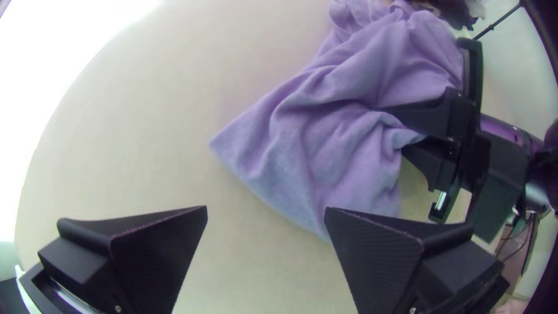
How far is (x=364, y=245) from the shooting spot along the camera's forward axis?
0.223 ft

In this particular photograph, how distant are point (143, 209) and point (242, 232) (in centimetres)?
9.5

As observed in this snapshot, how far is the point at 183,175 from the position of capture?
0.535ft

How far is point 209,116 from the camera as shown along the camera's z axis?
0.169 m

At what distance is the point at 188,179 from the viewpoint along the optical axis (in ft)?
0.533

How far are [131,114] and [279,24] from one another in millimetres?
183

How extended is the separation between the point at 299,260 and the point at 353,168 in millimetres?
92

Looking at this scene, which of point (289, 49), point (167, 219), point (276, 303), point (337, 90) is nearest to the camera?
point (167, 219)

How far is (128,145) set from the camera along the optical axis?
165 mm

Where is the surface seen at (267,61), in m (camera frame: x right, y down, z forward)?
(0.003, -0.095, 0.176)

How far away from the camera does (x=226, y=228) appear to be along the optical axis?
0.523 ft

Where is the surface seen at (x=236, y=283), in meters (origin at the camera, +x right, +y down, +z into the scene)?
(-0.026, 0.110, 0.154)

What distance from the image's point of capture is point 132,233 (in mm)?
48

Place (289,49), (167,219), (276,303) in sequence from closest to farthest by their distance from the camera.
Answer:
(167,219) → (276,303) → (289,49)

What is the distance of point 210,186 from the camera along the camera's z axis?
16.2 centimetres

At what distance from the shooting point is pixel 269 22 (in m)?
0.181

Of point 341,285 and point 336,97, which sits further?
point 341,285

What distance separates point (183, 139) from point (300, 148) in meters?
0.103

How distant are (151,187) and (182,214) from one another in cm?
10.4

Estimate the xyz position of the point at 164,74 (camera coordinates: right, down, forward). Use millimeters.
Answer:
(-103, -89, 173)

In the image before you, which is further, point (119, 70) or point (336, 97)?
point (119, 70)
